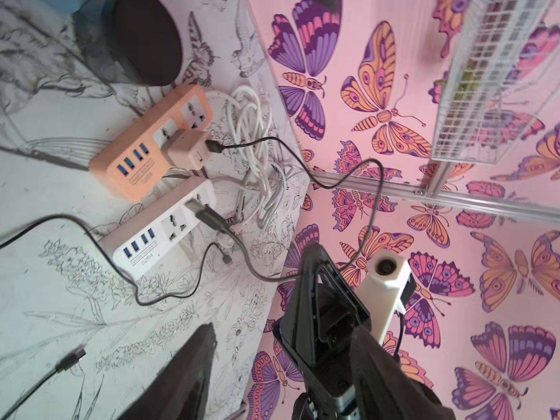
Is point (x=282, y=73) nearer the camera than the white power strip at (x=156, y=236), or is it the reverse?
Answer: white power strip at (x=156, y=236)
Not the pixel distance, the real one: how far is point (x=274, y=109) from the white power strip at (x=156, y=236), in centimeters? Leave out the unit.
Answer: 38.4
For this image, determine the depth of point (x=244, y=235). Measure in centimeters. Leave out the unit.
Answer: 53.3
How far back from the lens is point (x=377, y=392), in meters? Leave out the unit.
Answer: 0.072
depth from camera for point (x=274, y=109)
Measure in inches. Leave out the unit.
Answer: 21.5
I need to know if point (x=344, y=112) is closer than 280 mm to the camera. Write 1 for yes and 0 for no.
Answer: 0
